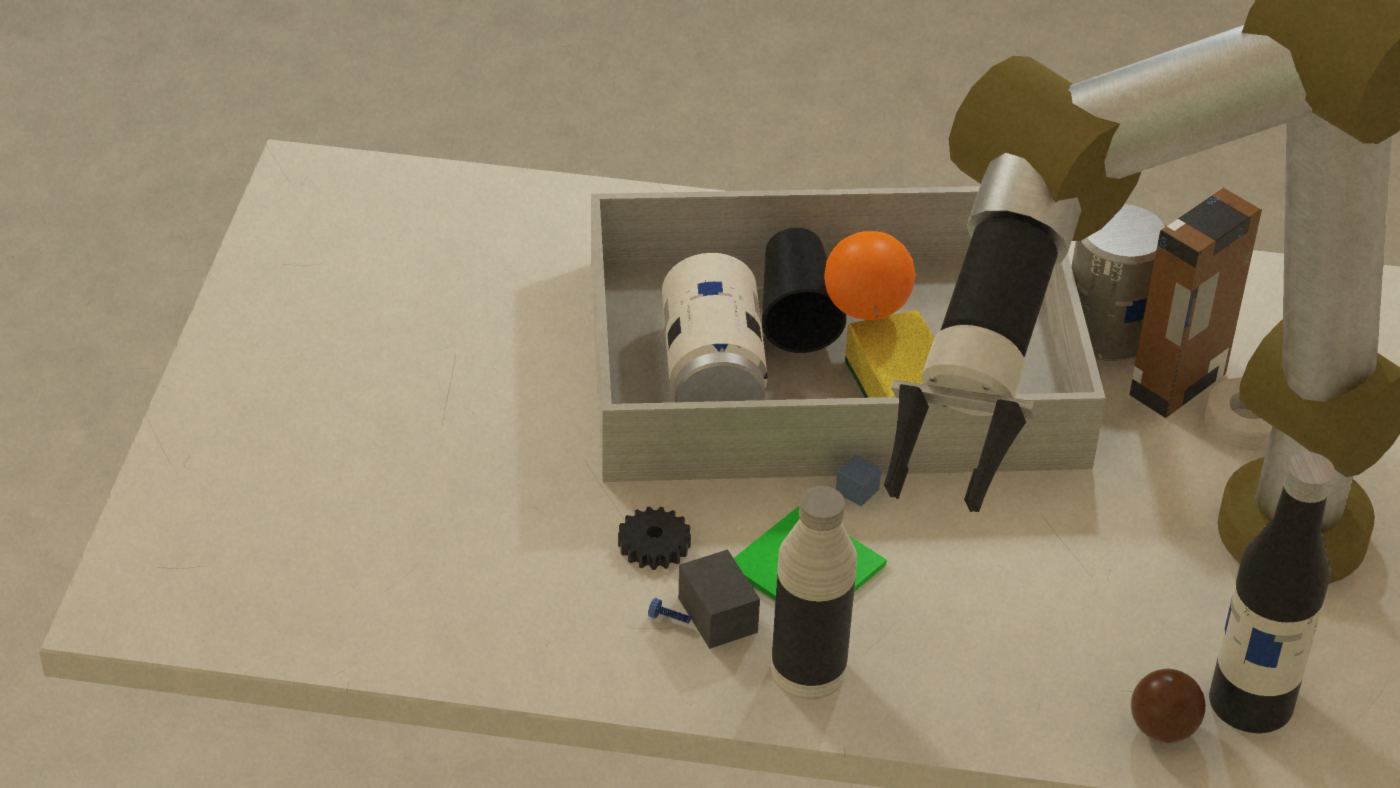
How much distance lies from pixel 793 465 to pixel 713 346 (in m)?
0.110

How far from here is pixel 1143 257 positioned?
6.742ft

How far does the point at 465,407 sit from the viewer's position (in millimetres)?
2067

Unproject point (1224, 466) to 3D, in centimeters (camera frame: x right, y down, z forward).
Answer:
(40.8, 5.6, 204.1)

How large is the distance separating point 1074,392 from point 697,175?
4.940 ft

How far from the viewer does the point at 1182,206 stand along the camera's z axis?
3.489 meters

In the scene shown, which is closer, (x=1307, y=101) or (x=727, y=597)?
(x=1307, y=101)

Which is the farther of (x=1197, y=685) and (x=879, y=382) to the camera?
(x=879, y=382)

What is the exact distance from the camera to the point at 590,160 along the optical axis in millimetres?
3528

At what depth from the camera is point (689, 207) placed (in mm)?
2157

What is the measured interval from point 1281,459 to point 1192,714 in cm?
21.9

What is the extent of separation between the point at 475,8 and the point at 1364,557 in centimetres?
210.6

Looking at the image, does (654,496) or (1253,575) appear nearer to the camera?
(1253,575)

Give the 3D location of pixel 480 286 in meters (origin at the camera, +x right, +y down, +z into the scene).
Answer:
(-0.182, -0.089, 2.176)

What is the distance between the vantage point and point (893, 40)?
3752 millimetres

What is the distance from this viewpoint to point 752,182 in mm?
3502

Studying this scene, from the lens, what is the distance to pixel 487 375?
2096 millimetres
